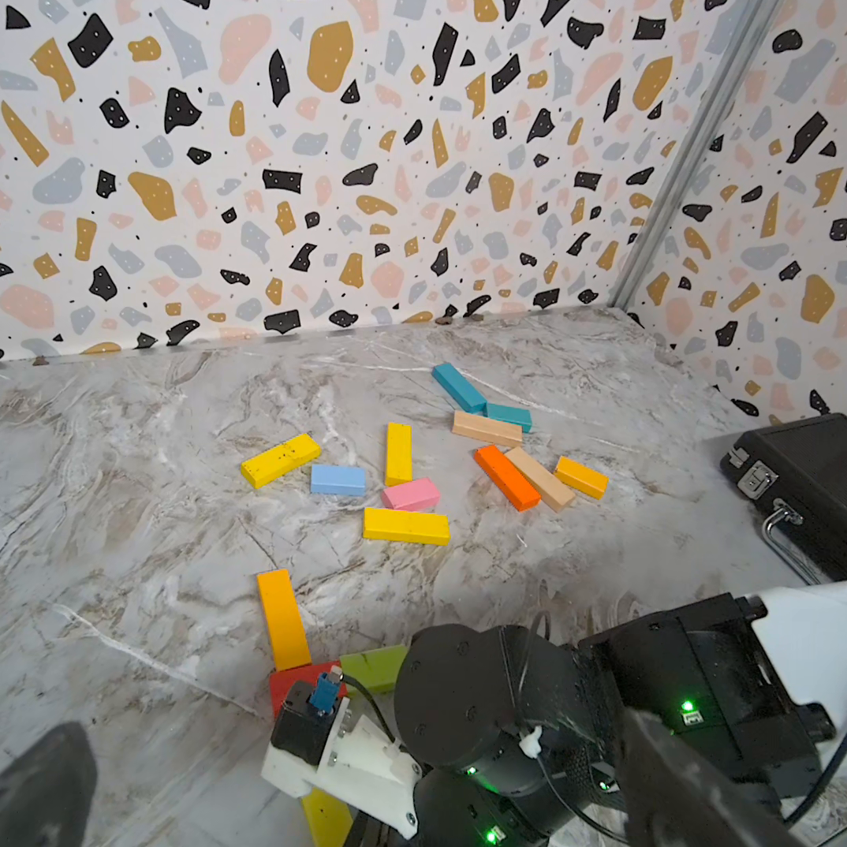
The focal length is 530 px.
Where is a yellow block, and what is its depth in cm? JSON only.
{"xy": [296, 453], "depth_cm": 60.9}
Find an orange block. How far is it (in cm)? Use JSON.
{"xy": [491, 460], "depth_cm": 63.8}
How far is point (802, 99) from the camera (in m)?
0.748
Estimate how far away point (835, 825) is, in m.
0.424
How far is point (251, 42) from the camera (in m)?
0.572
